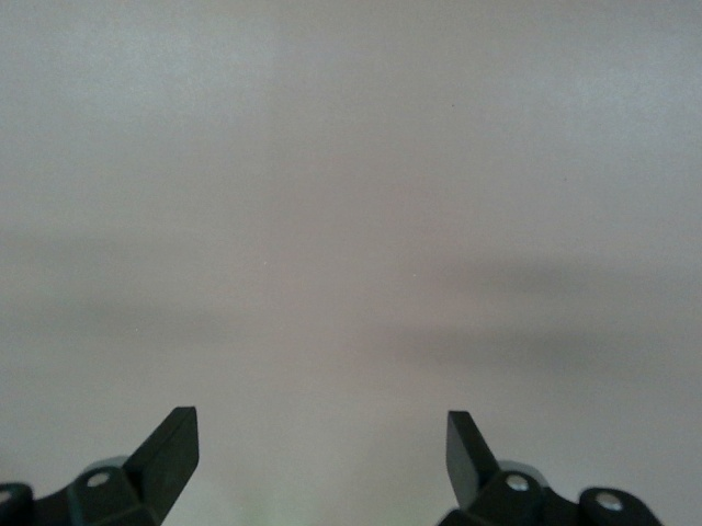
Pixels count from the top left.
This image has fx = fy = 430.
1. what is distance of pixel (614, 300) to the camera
440 millimeters
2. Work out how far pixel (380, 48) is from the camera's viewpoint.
390 millimeters
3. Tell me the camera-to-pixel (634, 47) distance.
380 millimeters
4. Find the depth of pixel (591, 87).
390 millimeters
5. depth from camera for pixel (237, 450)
512 millimeters
